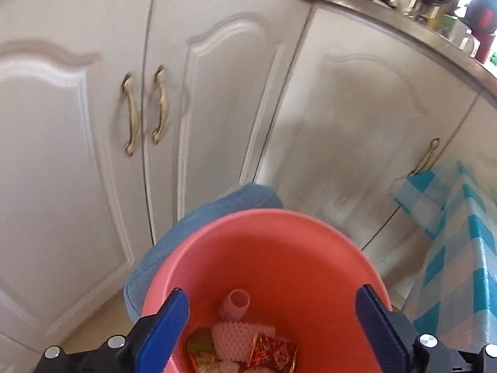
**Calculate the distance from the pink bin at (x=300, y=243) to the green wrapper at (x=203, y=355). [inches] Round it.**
approx. 8 in

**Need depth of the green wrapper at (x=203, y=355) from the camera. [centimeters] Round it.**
approx. 31 cm

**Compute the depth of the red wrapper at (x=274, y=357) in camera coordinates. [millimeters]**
approx. 330 mm

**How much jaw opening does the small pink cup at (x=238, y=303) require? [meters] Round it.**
approx. 0.04 m

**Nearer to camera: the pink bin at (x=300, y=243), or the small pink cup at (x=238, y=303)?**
the pink bin

